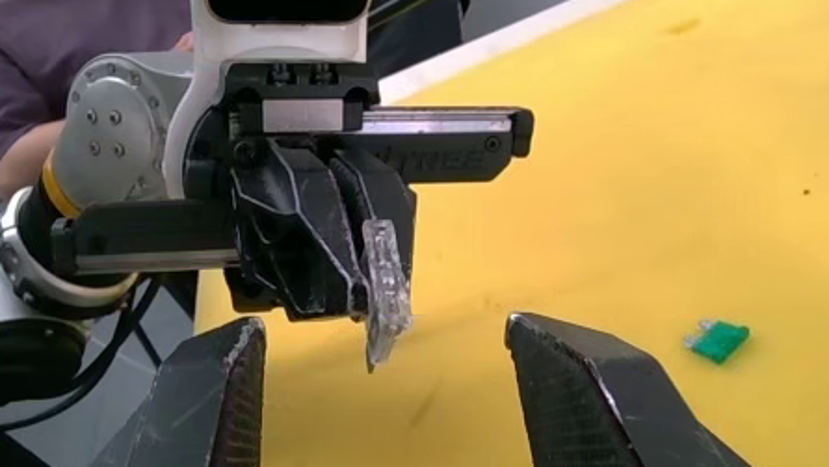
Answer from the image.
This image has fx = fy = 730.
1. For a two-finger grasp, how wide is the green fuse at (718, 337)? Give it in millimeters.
Looks like 18 millimeters.
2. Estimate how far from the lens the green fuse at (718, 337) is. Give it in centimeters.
It's roughly 28 centimeters from the lens.
